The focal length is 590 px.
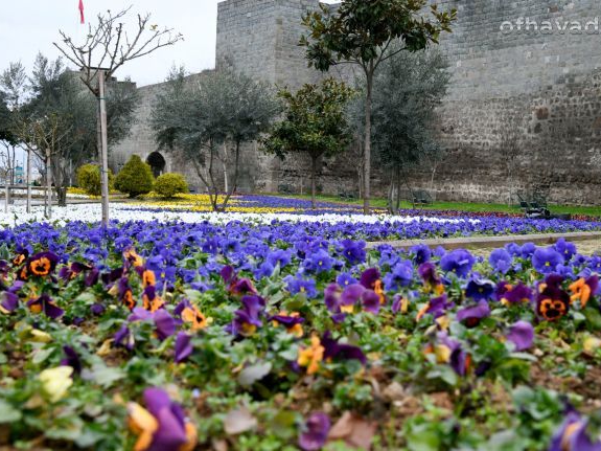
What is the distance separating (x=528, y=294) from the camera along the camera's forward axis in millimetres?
2175

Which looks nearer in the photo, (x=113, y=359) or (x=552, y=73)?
(x=113, y=359)

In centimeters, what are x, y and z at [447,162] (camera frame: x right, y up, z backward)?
(554, 236, -2202)

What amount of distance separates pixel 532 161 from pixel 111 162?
88.7 ft

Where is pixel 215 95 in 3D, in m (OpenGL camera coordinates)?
(-2.00, 3.07, -14.11)

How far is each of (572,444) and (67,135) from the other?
19732 millimetres

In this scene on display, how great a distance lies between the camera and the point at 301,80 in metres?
26.2

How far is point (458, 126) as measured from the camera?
2177 centimetres

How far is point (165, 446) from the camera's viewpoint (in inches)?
44.9

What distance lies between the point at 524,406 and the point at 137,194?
23576 millimetres

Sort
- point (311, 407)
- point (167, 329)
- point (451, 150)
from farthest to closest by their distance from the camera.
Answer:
point (451, 150), point (167, 329), point (311, 407)

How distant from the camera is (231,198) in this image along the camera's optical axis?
21403mm

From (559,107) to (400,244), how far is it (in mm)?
15843

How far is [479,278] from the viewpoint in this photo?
93.8 inches

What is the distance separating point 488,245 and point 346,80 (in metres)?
19.2

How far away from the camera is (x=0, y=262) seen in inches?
123

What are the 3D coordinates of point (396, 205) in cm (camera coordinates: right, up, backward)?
(225, 46, -1375)

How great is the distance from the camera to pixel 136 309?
207 centimetres

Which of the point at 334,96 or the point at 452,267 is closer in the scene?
the point at 452,267

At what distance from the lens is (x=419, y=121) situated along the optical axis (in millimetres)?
13964

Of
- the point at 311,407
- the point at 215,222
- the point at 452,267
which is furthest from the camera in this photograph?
the point at 215,222

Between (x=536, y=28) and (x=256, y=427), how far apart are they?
66.9ft

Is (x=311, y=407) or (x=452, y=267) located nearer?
(x=311, y=407)
